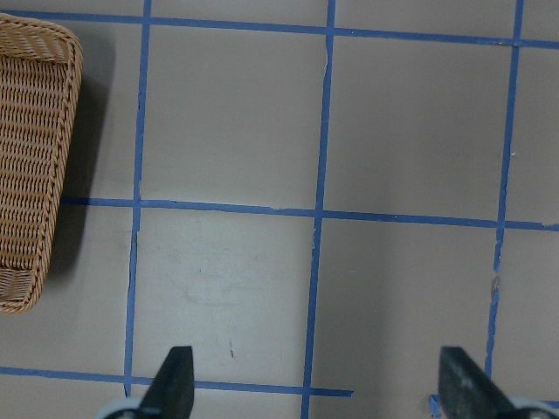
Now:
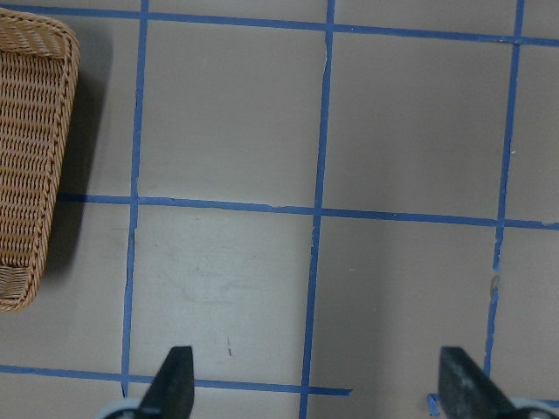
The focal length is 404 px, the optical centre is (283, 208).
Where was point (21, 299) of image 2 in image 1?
[25, 302]
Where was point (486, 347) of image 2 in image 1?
[487, 348]
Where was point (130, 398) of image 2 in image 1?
[131, 398]
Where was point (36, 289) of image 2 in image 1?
[39, 291]
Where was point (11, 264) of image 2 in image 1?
[15, 266]
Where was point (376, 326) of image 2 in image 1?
[377, 328]
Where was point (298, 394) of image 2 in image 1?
[300, 396]
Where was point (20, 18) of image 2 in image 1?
[24, 24]
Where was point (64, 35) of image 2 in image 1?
[67, 40]
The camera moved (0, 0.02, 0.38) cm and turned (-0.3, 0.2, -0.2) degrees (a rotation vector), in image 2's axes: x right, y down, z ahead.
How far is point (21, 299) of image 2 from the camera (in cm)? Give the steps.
In image 1: (25, 302)
Lens distortion: small
With the camera's turn undone = (25, 302) rotated by (0.3, -0.2, 0.2) degrees = (23, 299)
Parallax in x = 23 − 21 = 2 px, too small to triangulate
Estimated depth ≈ 48.2 cm
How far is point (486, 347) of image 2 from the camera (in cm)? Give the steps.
In image 1: (487, 348)
Lens distortion: small
With the camera's turn undone = (487, 348) rotated by (0.3, -0.2, 0.2) degrees = (484, 346)
Parallax in x = 484 − 486 = -2 px, too small to triangulate
Estimated depth ≈ 53.8 cm
